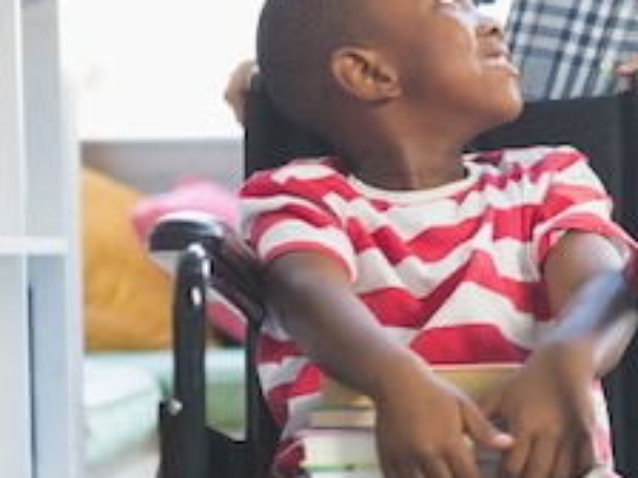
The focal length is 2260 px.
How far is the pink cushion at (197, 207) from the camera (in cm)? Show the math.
Endpoints: (215, 182), (224, 338)
Physical size ≈ 28.6 cm
Size in pixels = √((224 − 215)² + (338 − 182)²) = 156 px
Distance from the camera = focal length × physical size / size in pixels = 2260 × 28.6 / 156 = 414.3 cm
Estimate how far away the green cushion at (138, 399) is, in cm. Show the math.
Endpoints: (83, 407), (243, 407)
Physical size ≈ 24.5 cm
Size in pixels = 243 − 83 = 160 px
Distance from the camera = focal length × physical size / size in pixels = 2260 × 24.5 / 160 = 346.1 cm
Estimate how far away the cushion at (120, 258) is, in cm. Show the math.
Endpoints: (111, 177), (117, 353)
Physical size ≈ 31.6 cm
Size in pixels = √((117 − 111)² + (353 − 177)²) = 176 px
Distance from the camera = focal length × physical size / size in pixels = 2260 × 31.6 / 176 = 405.8 cm
